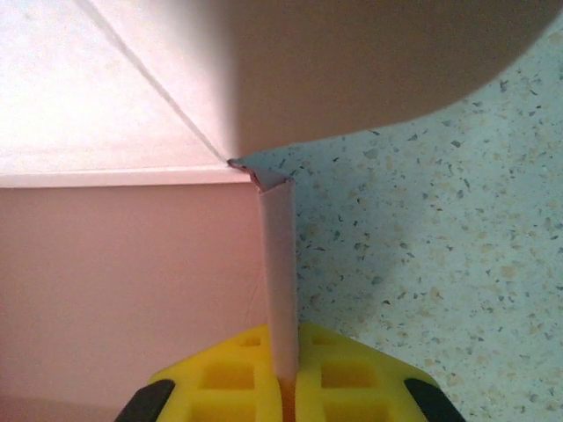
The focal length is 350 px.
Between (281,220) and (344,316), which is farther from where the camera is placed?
(344,316)

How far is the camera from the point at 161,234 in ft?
0.373

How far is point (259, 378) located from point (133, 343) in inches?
2.87

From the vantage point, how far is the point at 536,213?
0.110 metres

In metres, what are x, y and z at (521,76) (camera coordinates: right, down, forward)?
(0.077, -0.045, 0.110)

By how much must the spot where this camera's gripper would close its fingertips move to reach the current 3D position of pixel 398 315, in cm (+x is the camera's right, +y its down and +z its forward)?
(3.8, 0.0, 2.5)

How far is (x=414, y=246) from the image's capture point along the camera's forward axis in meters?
0.116

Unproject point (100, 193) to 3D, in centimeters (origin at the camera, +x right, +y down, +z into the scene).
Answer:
(-6.2, -0.7, 11.6)

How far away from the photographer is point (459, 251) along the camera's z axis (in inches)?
4.49

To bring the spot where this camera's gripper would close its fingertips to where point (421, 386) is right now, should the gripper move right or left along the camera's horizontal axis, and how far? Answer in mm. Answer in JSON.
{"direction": "right", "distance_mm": 23}

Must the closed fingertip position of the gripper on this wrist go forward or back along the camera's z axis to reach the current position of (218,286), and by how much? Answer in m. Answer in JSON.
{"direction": "forward", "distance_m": 0.018}

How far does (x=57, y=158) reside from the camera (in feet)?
0.376

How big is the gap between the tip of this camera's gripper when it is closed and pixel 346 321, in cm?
3.4

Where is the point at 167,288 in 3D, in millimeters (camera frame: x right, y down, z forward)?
(-38, 25, 115)

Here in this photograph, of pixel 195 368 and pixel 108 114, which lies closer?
pixel 195 368

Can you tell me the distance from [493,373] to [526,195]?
0.060 m

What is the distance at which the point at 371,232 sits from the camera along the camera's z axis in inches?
4.64

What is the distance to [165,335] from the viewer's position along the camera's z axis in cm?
11.7

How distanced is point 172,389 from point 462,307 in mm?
96

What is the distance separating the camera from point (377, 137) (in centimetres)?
11.6

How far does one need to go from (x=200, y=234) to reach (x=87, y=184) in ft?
0.141

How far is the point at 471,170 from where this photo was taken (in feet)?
0.370

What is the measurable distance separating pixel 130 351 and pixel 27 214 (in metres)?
0.061

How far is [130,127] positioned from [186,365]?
77 mm

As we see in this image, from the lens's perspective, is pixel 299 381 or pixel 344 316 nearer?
pixel 299 381
